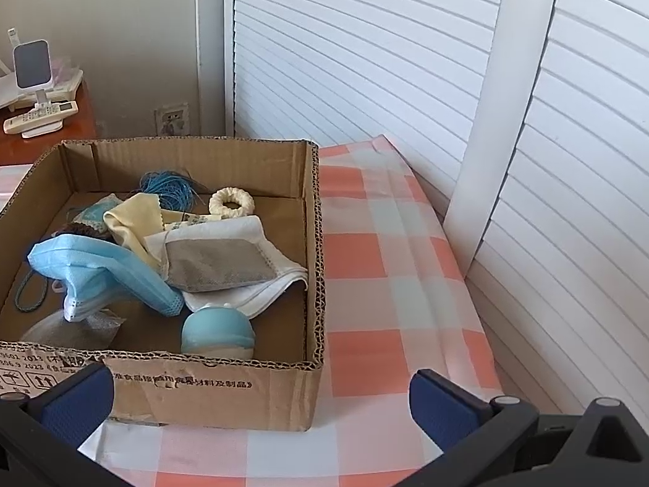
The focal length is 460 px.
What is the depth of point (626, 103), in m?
0.23
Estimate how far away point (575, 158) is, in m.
0.29
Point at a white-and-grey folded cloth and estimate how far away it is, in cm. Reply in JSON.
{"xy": [230, 267], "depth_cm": 33.5}
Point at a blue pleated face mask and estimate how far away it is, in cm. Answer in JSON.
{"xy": [94, 263], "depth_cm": 26.5}
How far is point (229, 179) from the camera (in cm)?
44.4
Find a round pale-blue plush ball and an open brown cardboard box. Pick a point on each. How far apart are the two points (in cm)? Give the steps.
Round pale-blue plush ball: pixel (217, 331), depth ≈ 27.5 cm
Open brown cardboard box: pixel (217, 387), depth ≈ 24.4 cm
Difference in the image plane ≈ 2.6 cm
Depth difference = 27.5 - 24.4 = 3.1 cm
Total distance = √(difference in the image plane² + depth difference²) = √(2.6² + 3.1²) = 4.0 cm
